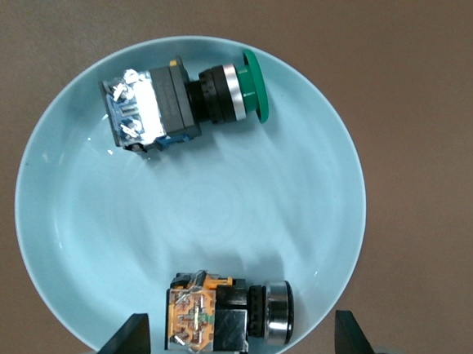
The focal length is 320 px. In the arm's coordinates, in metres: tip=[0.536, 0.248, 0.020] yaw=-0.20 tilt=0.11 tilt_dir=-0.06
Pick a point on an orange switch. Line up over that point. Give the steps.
Orange switch: at (220, 314)
Going straight down, the gripper lands at: (243, 316)
Error right in the picture ≈ -0.013 m
Error up in the picture ≈ 0.002 m
Picture right, in the arm's axes = (cos(yaw), sin(yaw)) = (cos(-0.20), sin(-0.20)) = (0.980, -0.199)
Picture up, in the arm's axes = (-sin(yaw), cos(yaw)) = (0.199, 0.980)
Move = error right × picture right + error up × picture up = -0.013 × (0.980, -0.199) + 0.002 × (0.199, 0.980) = (-0.012, 0.005) m
Goal = tip + move = (0.536, 0.248) + (-0.012, 0.005) = (0.524, 0.253) m
Length of the move = √((-0.012)² + 0.005²) = 0.013 m
Lined up already (within 0.02 m)? 0.013 < 0.02, so yes
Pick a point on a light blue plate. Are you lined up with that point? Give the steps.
Light blue plate: at (246, 211)
Going straight down, the gripper lands at: (243, 316)
Error right in the picture ≈ 0.005 m
Error up in the picture ≈ 0.052 m
Picture right, in the arm's axes = (cos(yaw), sin(yaw)) = (cos(-0.20), sin(-0.20)) = (0.980, -0.199)
Picture up, in the arm's axes = (-sin(yaw), cos(yaw)) = (0.199, 0.980)
Move = error right × picture right + error up × picture up = 0.005 × (0.980, -0.199) + 0.052 × (0.199, 0.980) = (0.015, 0.050) m
Goal = tip + move = (0.536, 0.248) + (0.015, 0.050) = (0.551, 0.298) m
Length of the move = √(0.015² + 0.050²) = 0.052 m
Lined up (within 0.02 m)? 0.052 ≥ 0.02, so no
